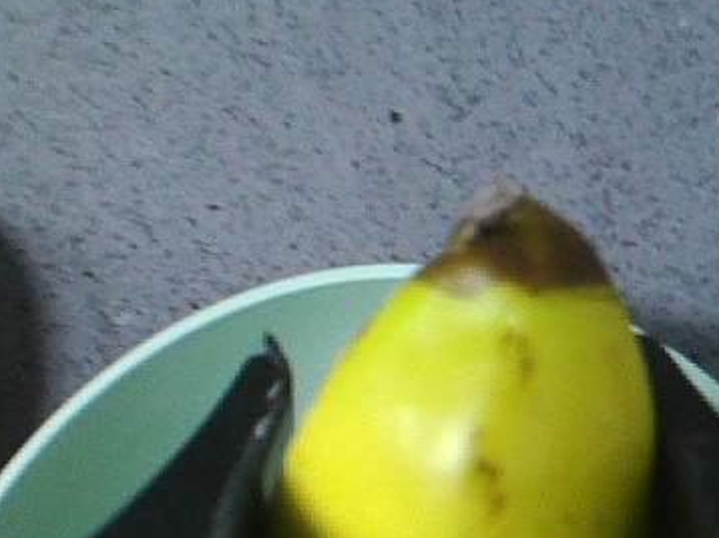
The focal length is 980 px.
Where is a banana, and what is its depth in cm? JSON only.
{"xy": [460, 506], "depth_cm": 7.7}
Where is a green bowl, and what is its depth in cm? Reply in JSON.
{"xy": [109, 440], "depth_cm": 22.5}
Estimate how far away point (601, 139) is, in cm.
32.9
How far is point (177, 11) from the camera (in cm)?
37.9
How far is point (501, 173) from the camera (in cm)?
32.8
